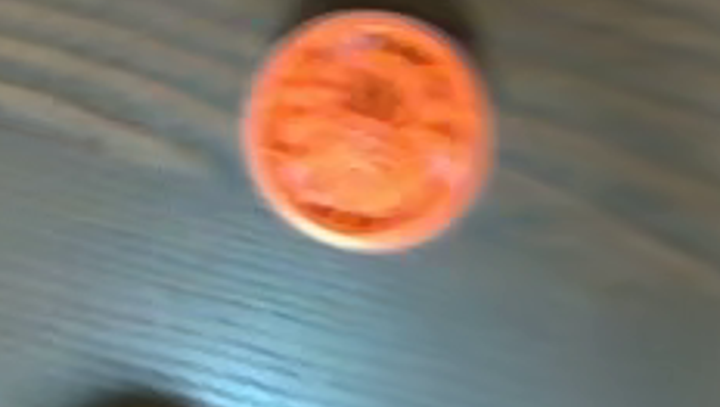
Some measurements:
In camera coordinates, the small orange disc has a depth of 21.8 cm.
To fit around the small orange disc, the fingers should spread 5.5 cm.
